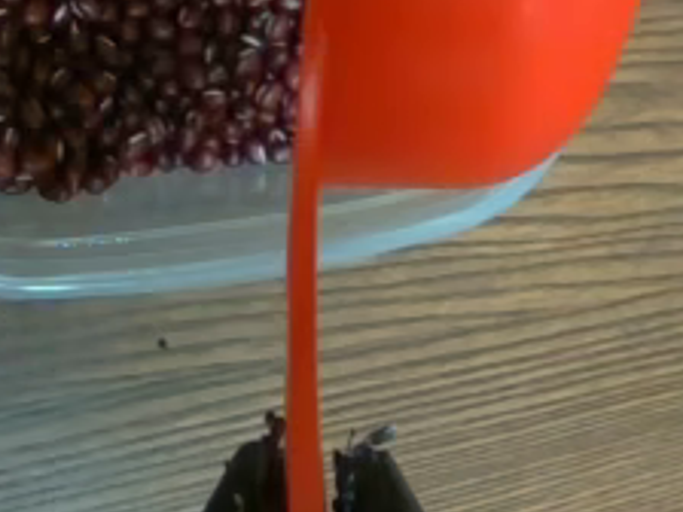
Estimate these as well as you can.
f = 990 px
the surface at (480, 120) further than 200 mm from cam no
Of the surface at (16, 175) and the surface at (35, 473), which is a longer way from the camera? surface at (35, 473)
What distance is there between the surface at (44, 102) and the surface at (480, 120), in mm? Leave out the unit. 143
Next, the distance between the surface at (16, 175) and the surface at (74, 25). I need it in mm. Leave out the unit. 36
